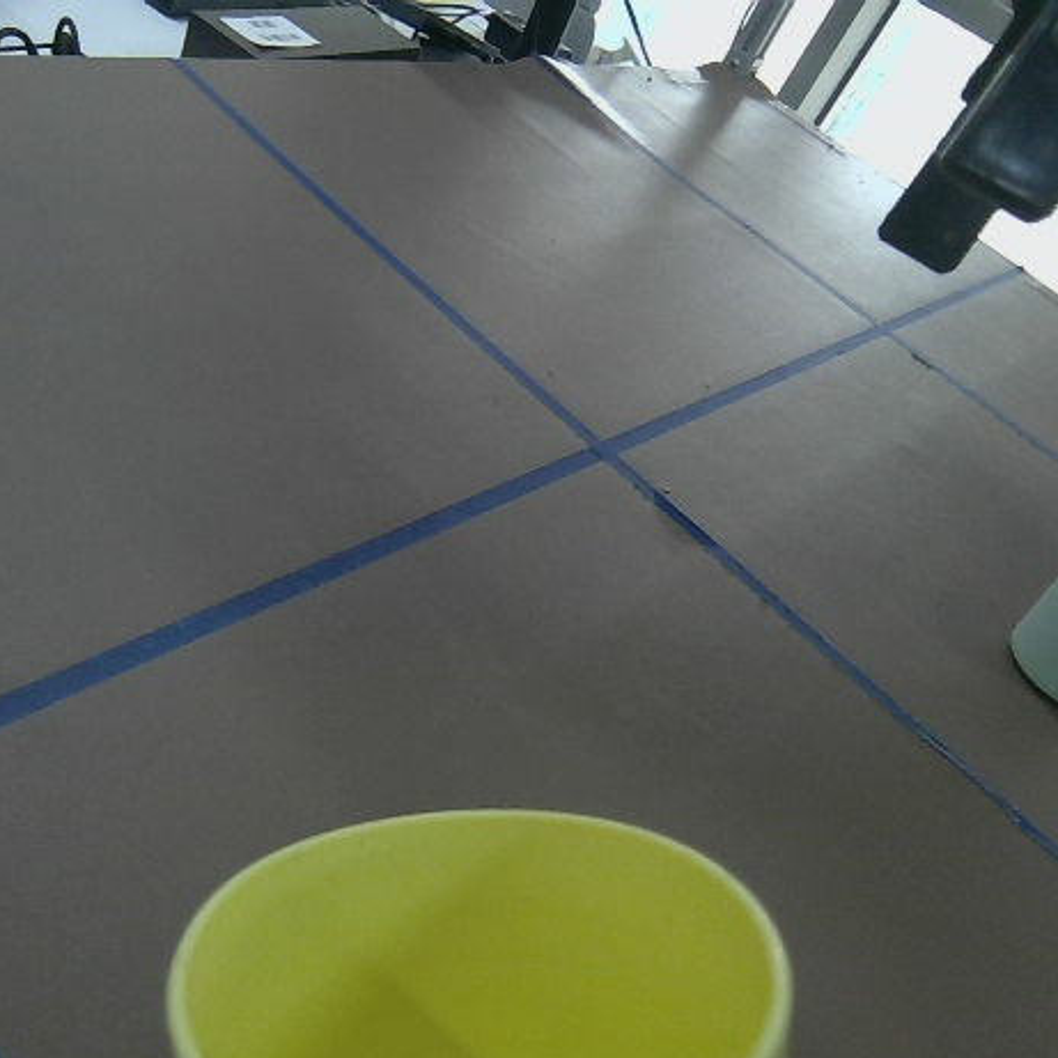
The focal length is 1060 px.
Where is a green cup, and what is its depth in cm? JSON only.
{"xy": [450, 953], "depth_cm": 16.5}
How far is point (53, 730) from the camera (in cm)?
32.9
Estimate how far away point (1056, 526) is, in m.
0.696
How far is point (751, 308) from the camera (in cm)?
76.2
